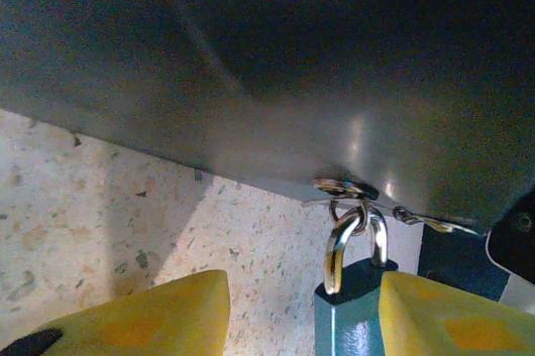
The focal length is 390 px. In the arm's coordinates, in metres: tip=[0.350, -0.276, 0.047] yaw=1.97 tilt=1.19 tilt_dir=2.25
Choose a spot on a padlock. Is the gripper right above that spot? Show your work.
Padlock: pixel (349, 348)
Where the gripper would land: (183, 260)
Error right in the image ≈ 0.007 m
Error up in the image ≈ -0.018 m
Image right, in the arm's axes = (cos(yaw), sin(yaw)) = (cos(1.97), sin(1.97)) = (-0.389, 0.921)
Image up, in the arm's axes = (-sin(yaw), cos(yaw)) = (-0.921, -0.389)
Move = error right × image right + error up × image up = 0.007 × (-0.389, 0.921) + (-0.018) × (-0.921, -0.389) = (0.014, 0.013) m
Goal = tip + move = (0.350, -0.276) + (0.014, 0.013) = (0.364, -0.263) m
Distance to move = √(0.014² + 0.013²) = 0.019 m
Lined up (within 0.02 m)? 0.019 < 0.02, so yes
